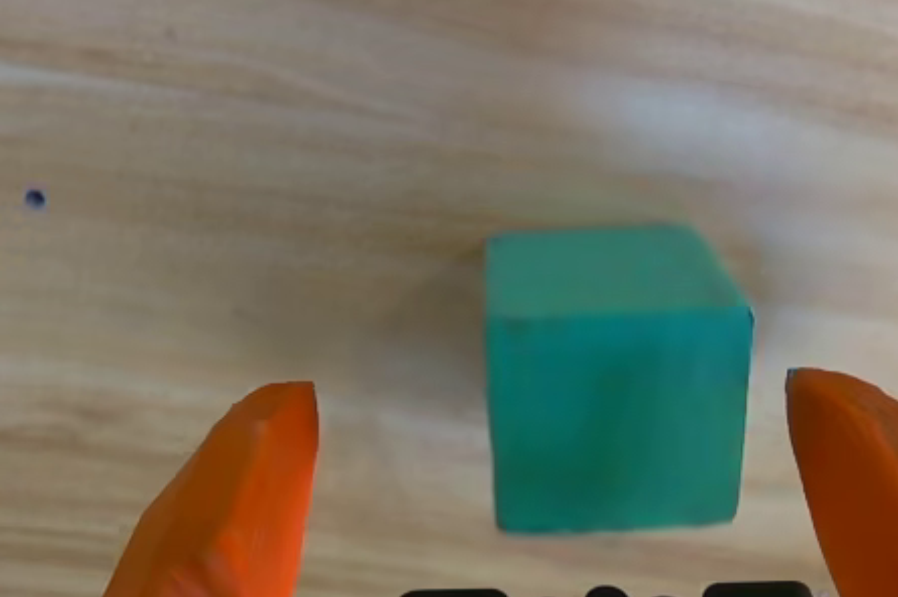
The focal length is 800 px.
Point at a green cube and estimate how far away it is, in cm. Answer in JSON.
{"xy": [616, 374], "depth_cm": 11.9}
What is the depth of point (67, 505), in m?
0.179
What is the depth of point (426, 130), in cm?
14.3
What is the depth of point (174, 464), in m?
0.174
